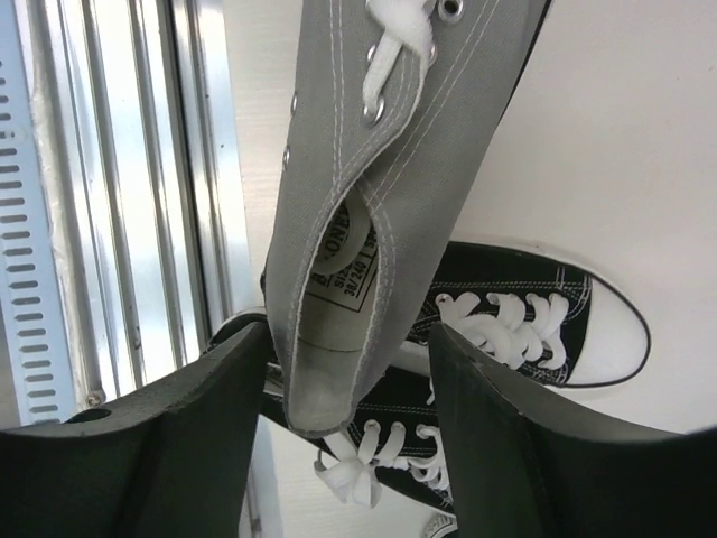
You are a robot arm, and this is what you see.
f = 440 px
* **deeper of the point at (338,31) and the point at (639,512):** The point at (338,31).
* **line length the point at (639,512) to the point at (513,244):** 281mm.
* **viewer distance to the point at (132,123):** 289mm.
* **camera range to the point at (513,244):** 311mm.
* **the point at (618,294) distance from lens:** 282mm.
